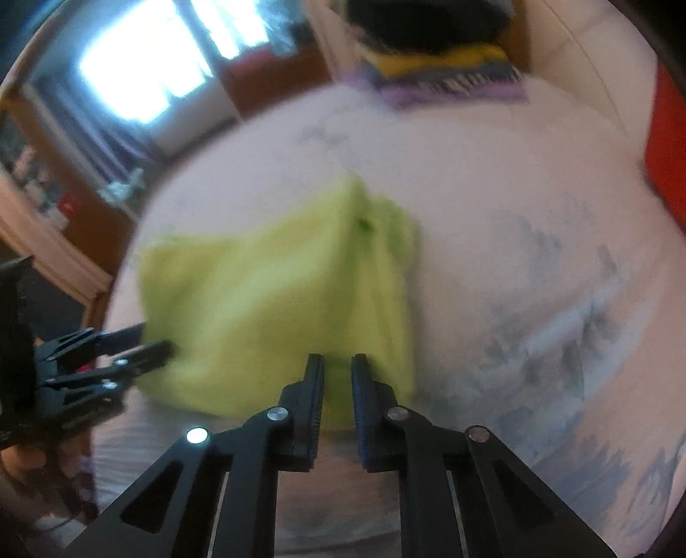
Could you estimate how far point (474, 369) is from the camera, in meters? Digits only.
0.123

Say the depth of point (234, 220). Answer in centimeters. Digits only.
26.0

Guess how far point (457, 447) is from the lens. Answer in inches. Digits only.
2.4

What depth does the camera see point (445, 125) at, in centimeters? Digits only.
25.1

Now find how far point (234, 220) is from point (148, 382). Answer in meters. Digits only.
0.182

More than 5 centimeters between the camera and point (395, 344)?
yes

